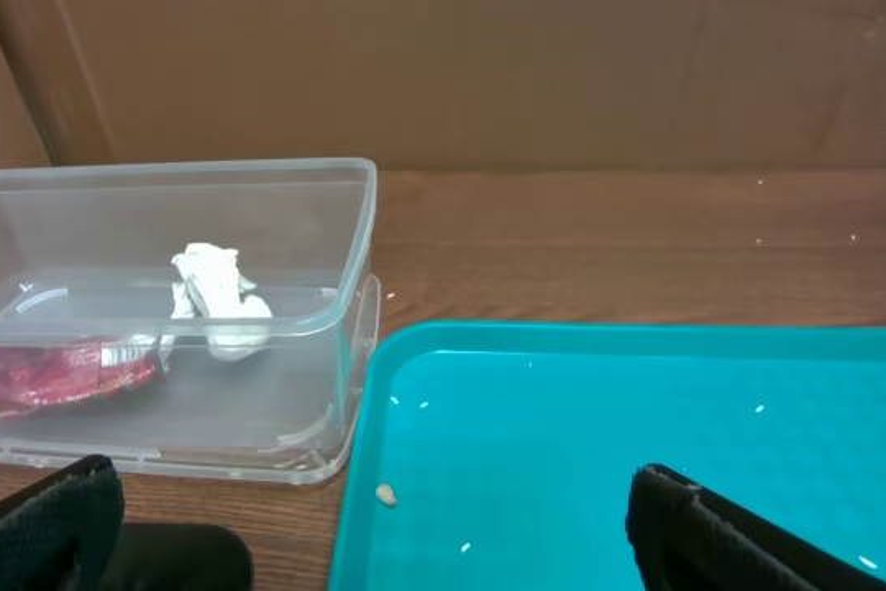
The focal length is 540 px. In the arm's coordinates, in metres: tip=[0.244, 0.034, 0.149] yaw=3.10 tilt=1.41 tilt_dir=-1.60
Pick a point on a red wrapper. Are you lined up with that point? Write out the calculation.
Red wrapper: pixel (2, 383)
Spot straight below the gripper: below the image
Error right in the image: about -0.194 m
Error up in the image: about 0.135 m
Image right, in the arm's axes = (cos(yaw), sin(yaw)) = (cos(3.10), sin(3.10)) = (-0.999, 0.042)
Image up, in the arm's axes = (-sin(yaw), cos(yaw)) = (-0.042, -0.999)
Move = error right * image right + error up * image up = -0.194 * (-0.999, 0.042) + 0.135 * (-0.042, -0.999) = (0.188, -0.143) m
New position = tip + move = (0.244, 0.034) + (0.188, -0.143) = (0.432, -0.109) m
Length of the move = sqrt(0.188^2 + (-0.143)^2) = 0.236 m
Lined up (within 0.02 m)? 0.236 >= 0.02, so no
